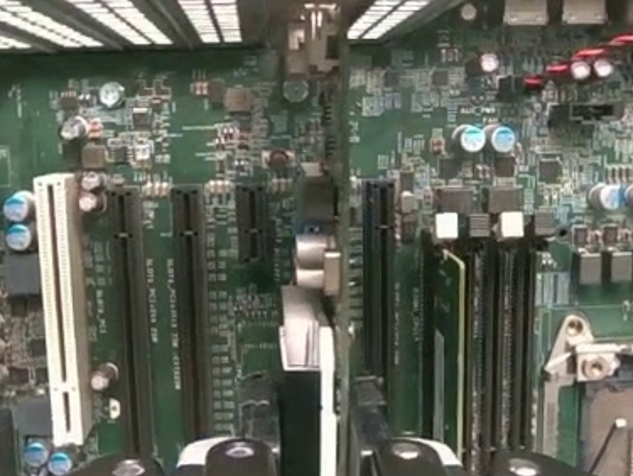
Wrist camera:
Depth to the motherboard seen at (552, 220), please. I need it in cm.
21 centimetres.
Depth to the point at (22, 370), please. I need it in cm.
22 centimetres.
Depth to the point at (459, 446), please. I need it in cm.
21 centimetres.
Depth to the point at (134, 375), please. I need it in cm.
22 centimetres.
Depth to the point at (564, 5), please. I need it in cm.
20 centimetres.
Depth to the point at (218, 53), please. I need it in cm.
21 centimetres.
